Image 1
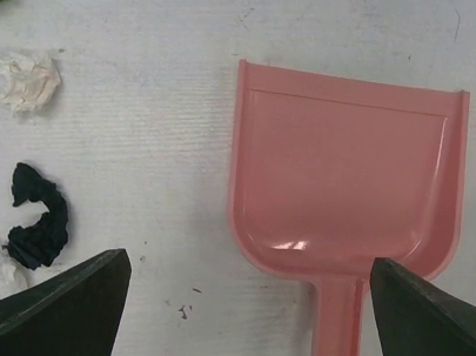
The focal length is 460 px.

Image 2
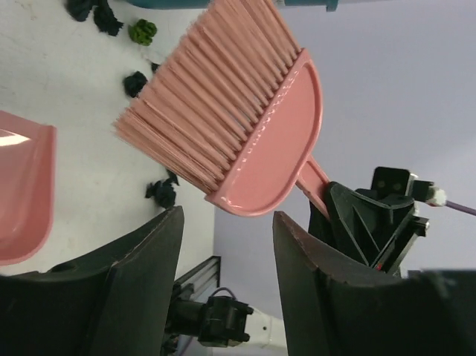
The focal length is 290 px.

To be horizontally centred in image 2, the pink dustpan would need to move right.
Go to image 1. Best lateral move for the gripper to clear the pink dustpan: left.
